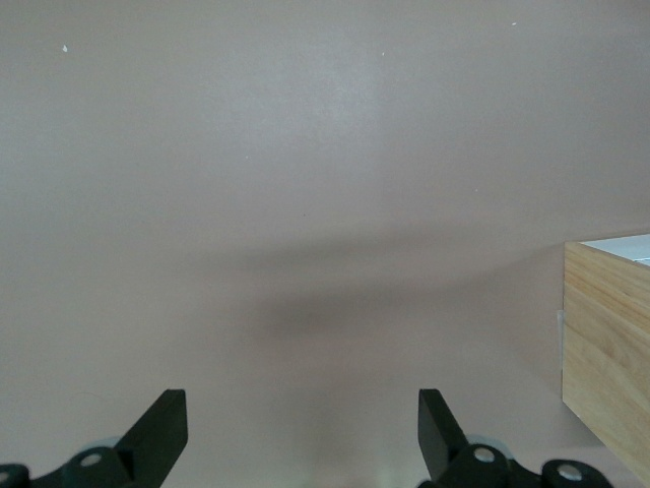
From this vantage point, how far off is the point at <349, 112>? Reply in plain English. The camera is separated from the point at <349, 112> by 505 mm.
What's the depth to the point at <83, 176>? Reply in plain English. The picture puts the point at <83, 176> at a depth of 522 mm.
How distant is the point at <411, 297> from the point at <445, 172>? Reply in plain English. Measured in 3D, the distance from the point at <445, 172> to the point at <411, 297> is 180 mm.
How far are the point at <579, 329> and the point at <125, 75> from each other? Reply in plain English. The straight-line distance between the point at <579, 329> and the point at <125, 75> is 691 mm.
